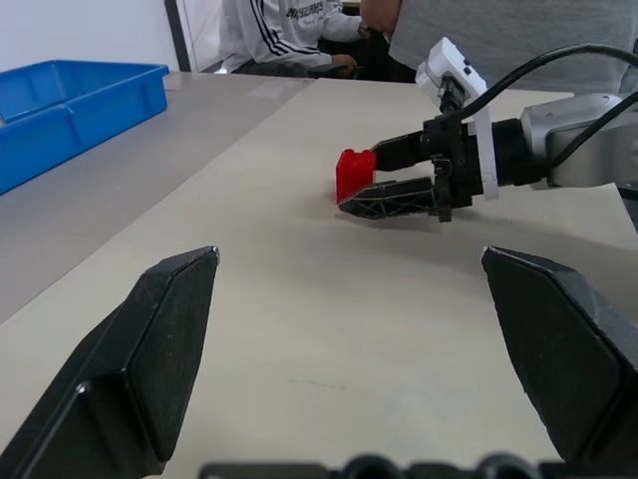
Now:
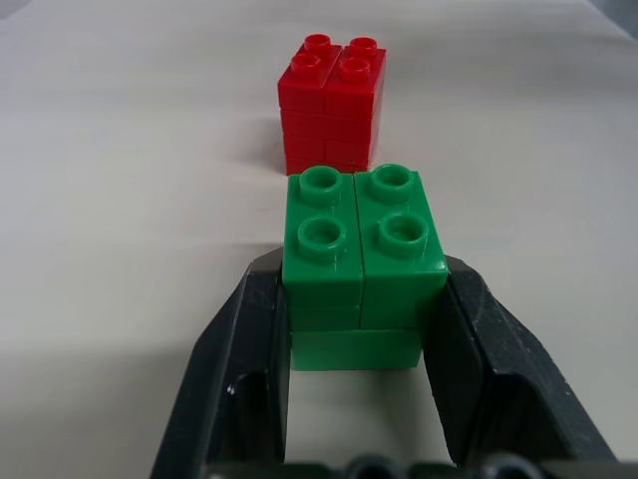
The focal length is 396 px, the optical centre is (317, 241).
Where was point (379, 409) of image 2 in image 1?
out of view
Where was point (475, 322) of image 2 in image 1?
on the gripper
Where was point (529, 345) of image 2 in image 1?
on the gripper
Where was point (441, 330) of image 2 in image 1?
on the gripper
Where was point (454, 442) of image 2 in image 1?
on the gripper
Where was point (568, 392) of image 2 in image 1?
on the gripper
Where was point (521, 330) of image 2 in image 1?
on the gripper
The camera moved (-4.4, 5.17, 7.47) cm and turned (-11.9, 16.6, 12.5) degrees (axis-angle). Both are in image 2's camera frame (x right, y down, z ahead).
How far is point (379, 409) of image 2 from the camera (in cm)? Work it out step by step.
In image 1: out of view, so can't triangulate
Depth by eye ≈ 8.2 cm
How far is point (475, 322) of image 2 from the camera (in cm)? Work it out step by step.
In image 1: it moves with the camera, so can't triangulate
Depth by eye ≈ 6.6 cm
